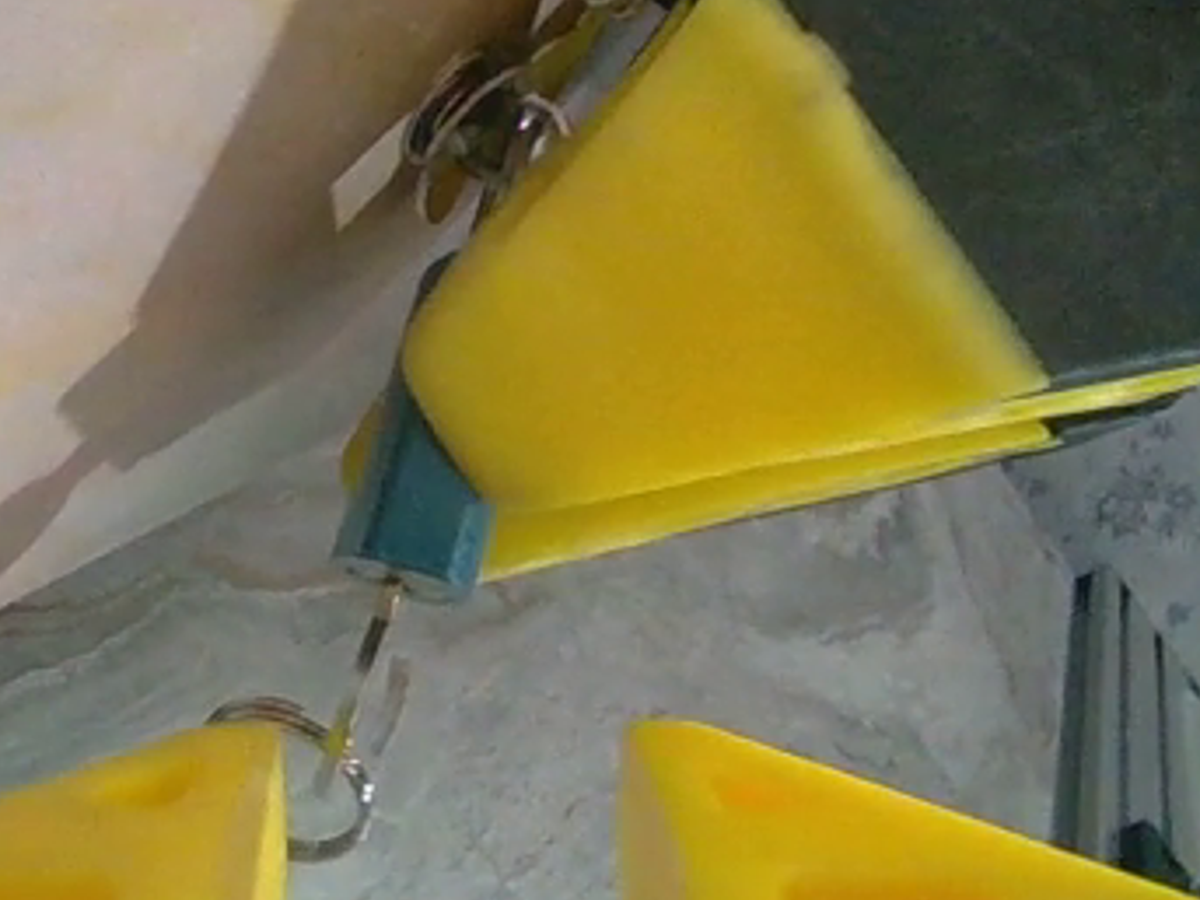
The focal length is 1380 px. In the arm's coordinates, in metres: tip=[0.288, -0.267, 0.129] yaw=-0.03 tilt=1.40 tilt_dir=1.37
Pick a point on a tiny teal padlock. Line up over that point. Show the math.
Tiny teal padlock: at (414, 523)
Spot straight below the gripper: below the picture
Error right in the picture ≈ -0.009 m
Error up in the picture ≈ 0.016 m
Picture right, in the arm's axes = (cos(yaw), sin(yaw)) = (cos(-0.03), sin(-0.03)) = (1.000, -0.030)
Picture up, in the arm's axes = (-sin(yaw), cos(yaw)) = (0.030, 1.000)
Move = error right × picture right + error up × picture up = -0.009 × (1.000, -0.030) + 0.016 × (0.030, 1.000) = (-0.009, 0.016) m
Goal = tip + move = (0.288, -0.267) + (-0.009, 0.016) = (0.279, -0.251) m
Length of the move = √((-0.009)² + 0.016²) = 0.018 m
Lined up before the move (within 0.02 m)? 0.018 < 0.02, so yes
